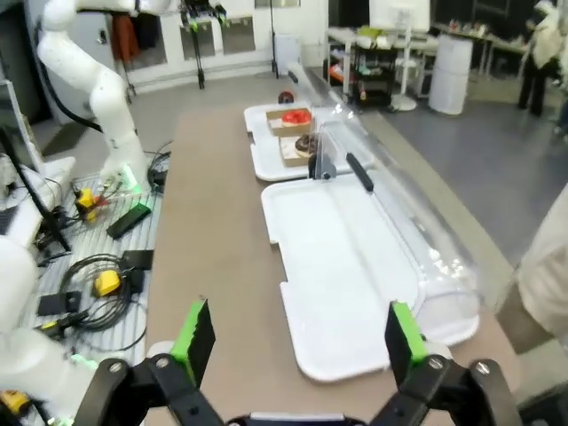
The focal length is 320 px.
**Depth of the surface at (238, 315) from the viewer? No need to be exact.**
0.52 meters.

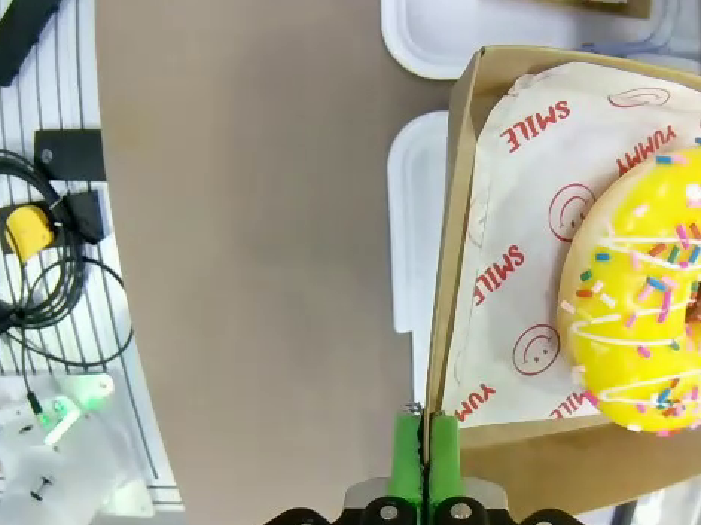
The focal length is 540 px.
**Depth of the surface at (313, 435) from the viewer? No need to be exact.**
0.51 meters.

